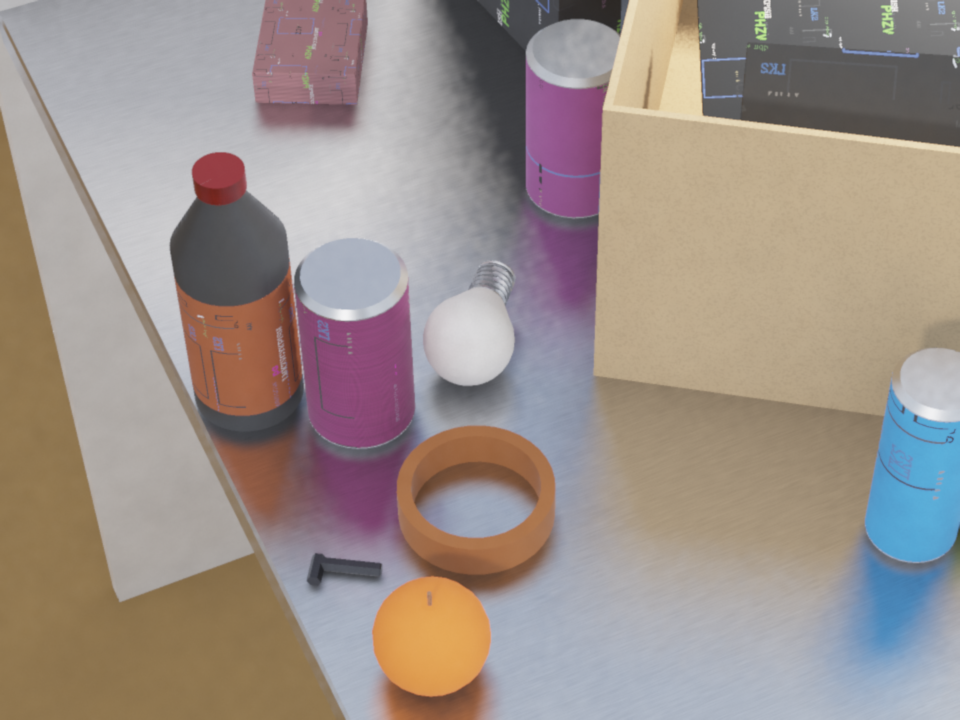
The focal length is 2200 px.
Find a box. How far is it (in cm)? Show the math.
Position in the image: (310, 52)
Edges: (256, 50), (363, 52)
Size in pixels = √((363 − 256)² + (52 − 50)²) = 107 px
True size ≈ 7.5 cm
Distance from the camera = focal length × true size ÷ size in pixels = 2200 × 7.5 ÷ 107 = 154.2 cm
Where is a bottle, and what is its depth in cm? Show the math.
Position in the image: (236, 301)
Edges: (178, 298), (292, 284)
Size in pixels = √((292 − 178)² + (298 − 284)²) = 115 px
True size ≈ 6.6 cm
Distance from the camera = focal length × true size ÷ size in pixels = 2200 × 6.6 ÷ 115 = 126.3 cm
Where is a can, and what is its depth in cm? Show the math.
Position in the image: (567, 114)
Edges: (552, 213), (576, 19)
Size in pixels = √((576 − 552)² + (213 − 19)²) = 195 px
True size ≈ 13.1 cm
Distance from the camera = focal length × true size ÷ size in pixels = 2200 × 13.1 ÷ 195 = 147.8 cm
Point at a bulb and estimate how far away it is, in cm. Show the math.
Position in the image: (473, 329)
Edges: (451, 297), (509, 357)
Size in pixels = √((509 − 451)² + (357 − 297)²) = 83 px
True size ≈ 5.1 cm
Distance from the camera = focal length × true size ÷ size in pixels = 2200 × 5.1 ÷ 83 = 135.2 cm
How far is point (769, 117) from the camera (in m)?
1.255
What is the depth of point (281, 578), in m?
1.271
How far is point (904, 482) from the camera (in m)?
1.219
